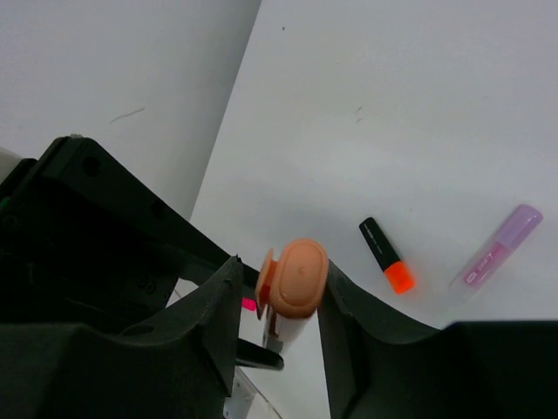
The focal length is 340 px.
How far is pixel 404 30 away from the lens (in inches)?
18.62

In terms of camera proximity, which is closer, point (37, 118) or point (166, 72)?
point (37, 118)

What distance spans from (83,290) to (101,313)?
0.012 metres

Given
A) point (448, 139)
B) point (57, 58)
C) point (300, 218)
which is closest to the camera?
point (448, 139)

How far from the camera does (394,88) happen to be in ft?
1.549

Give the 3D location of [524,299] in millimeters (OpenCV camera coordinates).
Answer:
(238, 86, 337)

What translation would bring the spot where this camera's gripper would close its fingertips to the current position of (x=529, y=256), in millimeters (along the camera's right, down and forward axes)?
(247, 21, 190)

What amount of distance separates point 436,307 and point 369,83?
0.323 m

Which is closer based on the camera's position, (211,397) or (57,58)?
(211,397)

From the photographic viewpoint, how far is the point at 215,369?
0.284 ft

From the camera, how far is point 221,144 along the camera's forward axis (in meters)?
0.750

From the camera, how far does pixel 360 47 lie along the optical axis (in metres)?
0.523

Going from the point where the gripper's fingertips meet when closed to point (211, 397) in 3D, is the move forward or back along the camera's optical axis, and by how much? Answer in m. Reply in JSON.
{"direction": "back", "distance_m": 0.067}

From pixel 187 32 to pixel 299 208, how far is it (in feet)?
1.605

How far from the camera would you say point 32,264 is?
0.119m

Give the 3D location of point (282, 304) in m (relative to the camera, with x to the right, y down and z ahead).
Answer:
(-0.001, 0.024, 0.092)

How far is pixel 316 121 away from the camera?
56.5cm

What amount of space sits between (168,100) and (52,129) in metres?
0.238

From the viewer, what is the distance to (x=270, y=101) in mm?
653

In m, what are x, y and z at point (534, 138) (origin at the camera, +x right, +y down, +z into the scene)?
(0.257, -0.078, 0.349)

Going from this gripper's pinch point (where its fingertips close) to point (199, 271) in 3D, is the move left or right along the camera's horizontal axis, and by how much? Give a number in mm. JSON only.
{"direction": "left", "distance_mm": 39}

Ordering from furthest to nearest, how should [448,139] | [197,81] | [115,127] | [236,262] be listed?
1. [197,81]
2. [115,127]
3. [448,139]
4. [236,262]

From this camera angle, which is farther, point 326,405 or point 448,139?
point 326,405

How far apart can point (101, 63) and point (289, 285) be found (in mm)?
744

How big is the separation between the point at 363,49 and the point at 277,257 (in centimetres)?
35.6

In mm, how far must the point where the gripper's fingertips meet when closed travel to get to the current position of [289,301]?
57

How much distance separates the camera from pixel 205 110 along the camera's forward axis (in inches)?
32.87
